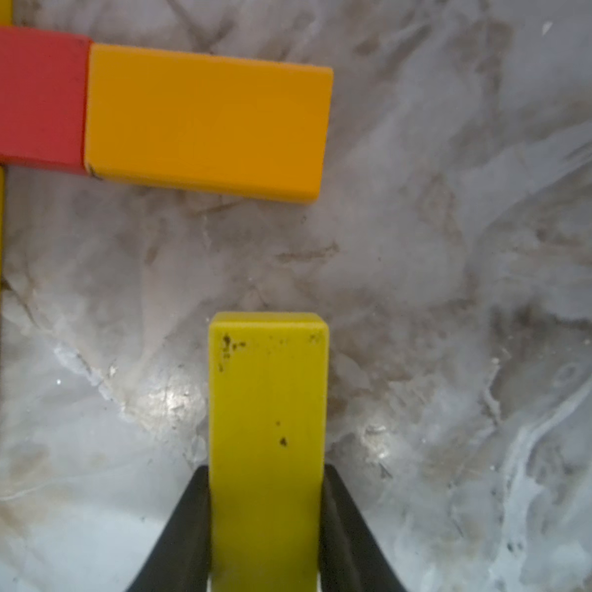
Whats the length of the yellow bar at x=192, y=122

About 6.0 centimeters.

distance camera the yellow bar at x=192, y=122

About 8.2 centimeters.

